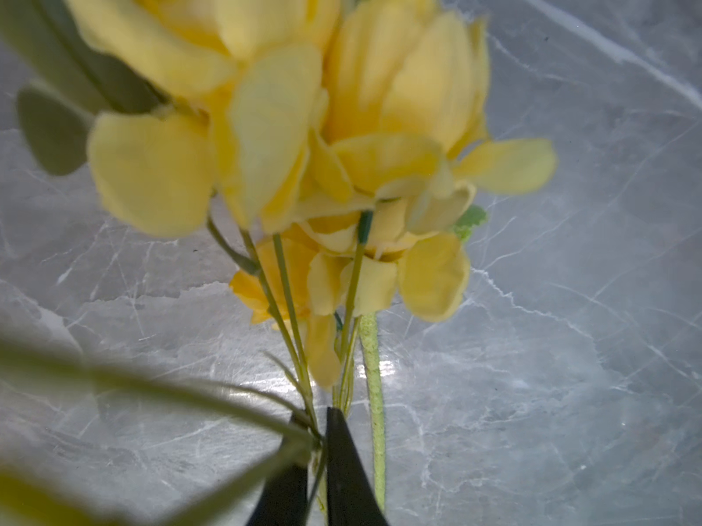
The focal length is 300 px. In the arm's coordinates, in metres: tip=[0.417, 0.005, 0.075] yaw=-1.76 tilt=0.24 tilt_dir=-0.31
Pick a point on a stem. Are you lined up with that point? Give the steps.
Stem: at (368, 331)
Where the gripper would land: (315, 331)
Error right in the picture ≈ 0.027 m
Error up in the picture ≈ 0.001 m
Picture right, in the arm's axes = (cos(yaw), sin(yaw)) = (cos(-1.76), sin(-1.76)) = (-0.188, -0.982)
Picture up, in the arm's axes = (-sin(yaw), cos(yaw)) = (0.982, -0.188)
Move = error right × picture right + error up × picture up = 0.027 × (-0.188, -0.982) + 0.001 × (0.982, -0.188) = (-0.004, -0.027) m
Target = tip + move = (0.417, 0.005) + (-0.004, -0.027) = (0.413, -0.022) m
Distance to move = √((-0.004)² + (-0.027)²) = 0.027 m
Lined up (within 0.02 m)? 0.027 ≥ 0.02, so no
